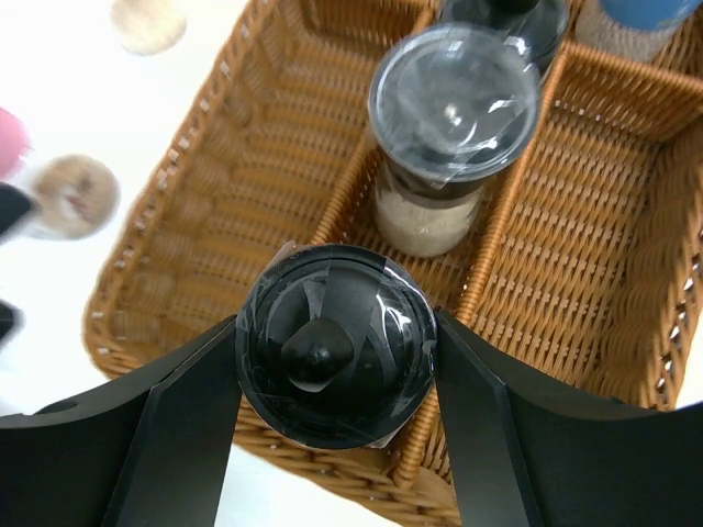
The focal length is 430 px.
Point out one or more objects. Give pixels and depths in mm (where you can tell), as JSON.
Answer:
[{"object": "black dome-topped glass shaker", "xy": [332, 344]}, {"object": "flat black-lidded shaker", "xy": [453, 104], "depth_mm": 156}]

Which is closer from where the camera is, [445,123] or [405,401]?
[405,401]

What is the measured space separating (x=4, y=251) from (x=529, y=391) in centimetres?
36.6

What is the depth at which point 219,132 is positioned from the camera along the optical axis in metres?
0.267

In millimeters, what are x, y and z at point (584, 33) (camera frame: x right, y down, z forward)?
(156, -157, 287)

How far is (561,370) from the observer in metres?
0.259

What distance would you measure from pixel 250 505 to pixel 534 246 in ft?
0.791

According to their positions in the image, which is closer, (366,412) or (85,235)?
(366,412)

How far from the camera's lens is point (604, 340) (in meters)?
0.256

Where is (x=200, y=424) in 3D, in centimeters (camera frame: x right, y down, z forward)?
(-3.6, 3.7, 10.2)

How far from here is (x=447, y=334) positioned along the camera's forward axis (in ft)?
0.401

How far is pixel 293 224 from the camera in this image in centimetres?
28.9

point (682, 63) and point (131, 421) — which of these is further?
point (682, 63)

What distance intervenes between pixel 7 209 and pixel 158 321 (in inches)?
5.23

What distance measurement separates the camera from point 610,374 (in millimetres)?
239

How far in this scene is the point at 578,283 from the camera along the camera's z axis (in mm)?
269

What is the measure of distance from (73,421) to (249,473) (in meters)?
0.235

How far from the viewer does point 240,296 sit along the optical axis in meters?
0.281
